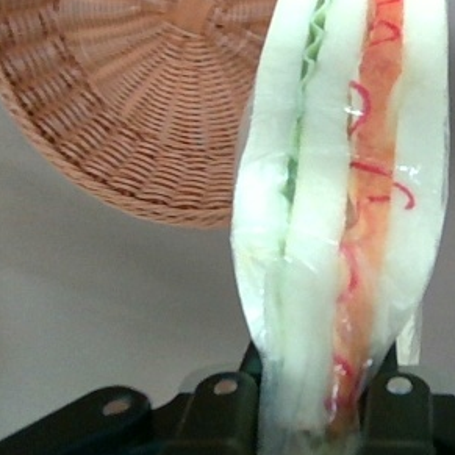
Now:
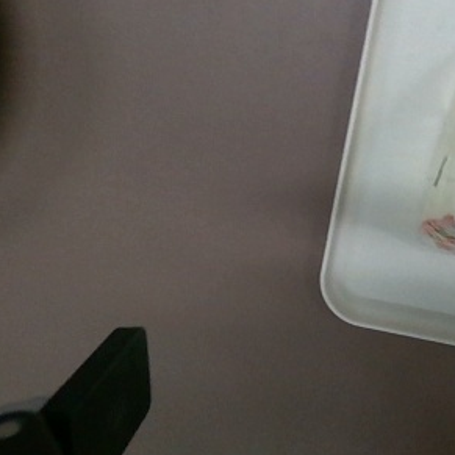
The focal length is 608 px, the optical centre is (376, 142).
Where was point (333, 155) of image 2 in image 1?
out of view
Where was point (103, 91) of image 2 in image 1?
out of view
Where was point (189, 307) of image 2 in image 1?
out of view
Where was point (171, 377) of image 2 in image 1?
out of view
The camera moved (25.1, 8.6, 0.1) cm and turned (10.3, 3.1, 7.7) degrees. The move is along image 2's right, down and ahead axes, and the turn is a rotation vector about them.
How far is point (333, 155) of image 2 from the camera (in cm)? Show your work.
Match in image 1: out of view, so can't triangulate
Depth ≈ 43.1 cm
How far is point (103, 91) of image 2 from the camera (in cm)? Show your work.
Match in image 1: out of view, so can't triangulate
Depth ≈ 43.3 cm
